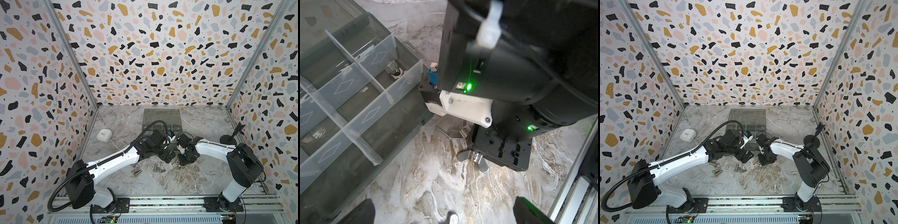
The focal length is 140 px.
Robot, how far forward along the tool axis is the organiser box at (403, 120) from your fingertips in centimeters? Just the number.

17.5

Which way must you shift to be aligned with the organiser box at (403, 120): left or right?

left

